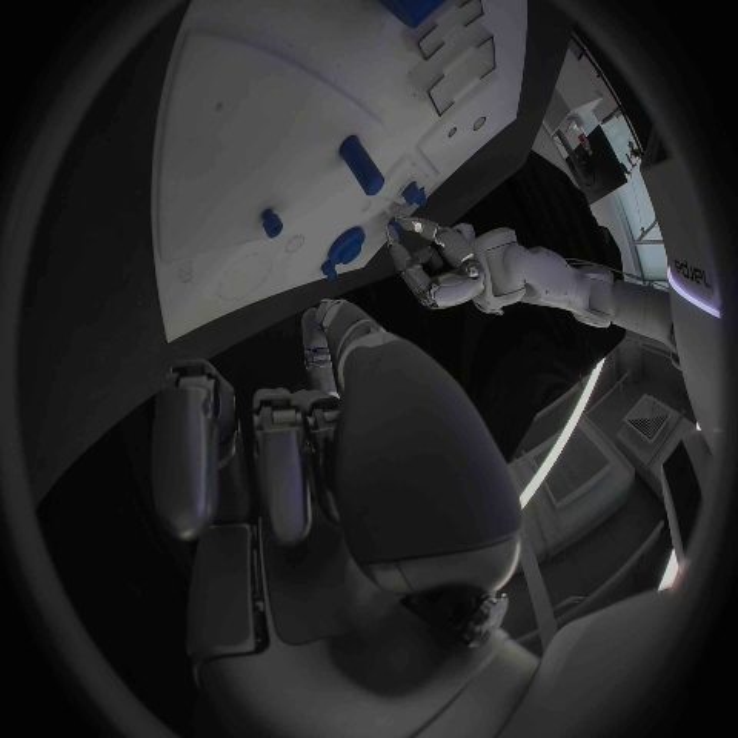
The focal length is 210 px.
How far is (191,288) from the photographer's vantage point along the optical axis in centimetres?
13.5

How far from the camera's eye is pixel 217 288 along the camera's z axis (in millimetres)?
164

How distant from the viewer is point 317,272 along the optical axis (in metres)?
0.308

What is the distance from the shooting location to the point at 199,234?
9.3 cm

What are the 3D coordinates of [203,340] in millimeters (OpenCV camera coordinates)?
(-211, -30, 222)

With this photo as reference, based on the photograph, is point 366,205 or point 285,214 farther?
point 366,205

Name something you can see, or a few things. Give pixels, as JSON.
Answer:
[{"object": "board", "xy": [263, 139]}]

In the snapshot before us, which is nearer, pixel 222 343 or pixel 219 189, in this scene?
pixel 219 189

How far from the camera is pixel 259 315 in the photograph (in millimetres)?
296

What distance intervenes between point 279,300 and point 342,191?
185 mm

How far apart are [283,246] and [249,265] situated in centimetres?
3.9

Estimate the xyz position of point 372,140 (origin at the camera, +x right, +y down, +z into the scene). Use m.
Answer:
(0.007, -0.145, 0.126)

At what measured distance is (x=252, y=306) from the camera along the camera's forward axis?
10.20 inches

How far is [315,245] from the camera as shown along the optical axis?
9.32 inches

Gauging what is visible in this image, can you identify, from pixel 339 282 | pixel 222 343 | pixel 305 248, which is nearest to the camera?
pixel 305 248

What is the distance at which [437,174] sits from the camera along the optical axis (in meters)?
0.252

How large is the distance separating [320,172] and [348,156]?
24 mm

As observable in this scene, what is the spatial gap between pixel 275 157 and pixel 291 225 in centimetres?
7.1
